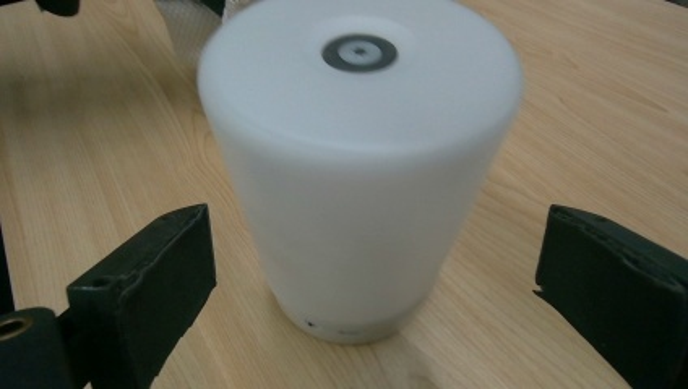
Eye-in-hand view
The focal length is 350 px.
**Which of these is closer to the viewer: the surface at x=601, y=128 or the surface at x=427, y=99?
1: the surface at x=427, y=99
2: the surface at x=601, y=128**
1

**What's the camera's distance to the cylinder located at x=357, y=162?
1: 7.8 centimetres
2: 3.9 centimetres**
1

**Checking: how far is the surface at x=594, y=198 from my camera right now?
1: 183.9 centimetres
2: 89.3 centimetres
3: 43.4 centimetres
4: 21.1 centimetres**
4

**Where along the depth axis is the surface at x=677, y=235, counting from the camera?
1: 19.4 centimetres
2: 33.0 centimetres**
1

